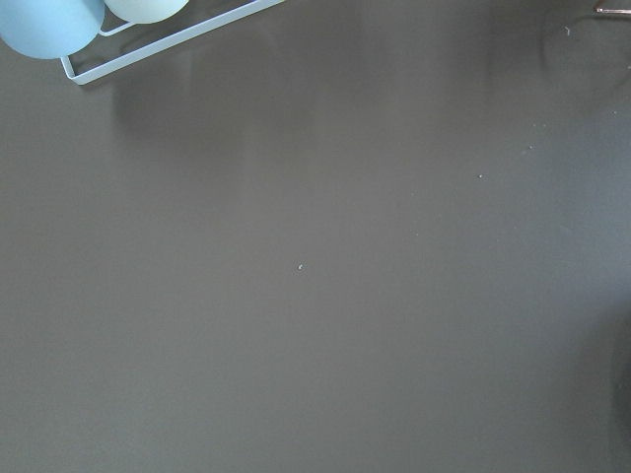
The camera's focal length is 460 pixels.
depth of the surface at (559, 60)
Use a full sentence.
The camera sees the surface at (559, 60) at a depth of 38.3 centimetres.
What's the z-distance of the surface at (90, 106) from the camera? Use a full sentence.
The range from the camera to the surface at (90, 106) is 39.8 centimetres.
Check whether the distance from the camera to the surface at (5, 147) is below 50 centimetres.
Yes.
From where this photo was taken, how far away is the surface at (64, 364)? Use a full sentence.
From where the picture was taken, the surface at (64, 364) is about 39.0 centimetres away.
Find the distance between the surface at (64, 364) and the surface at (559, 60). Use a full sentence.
Taking depth into account, the surface at (64, 364) and the surface at (559, 60) are 49.1 centimetres apart.
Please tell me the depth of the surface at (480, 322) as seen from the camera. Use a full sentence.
In this image, the depth of the surface at (480, 322) is roughly 37.8 centimetres.
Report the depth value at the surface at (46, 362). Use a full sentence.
The surface at (46, 362) has a depth from the camera of 39.0 centimetres.
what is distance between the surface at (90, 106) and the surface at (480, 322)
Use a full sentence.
The distance of the surface at (90, 106) from the surface at (480, 322) is about 38.0 centimetres.
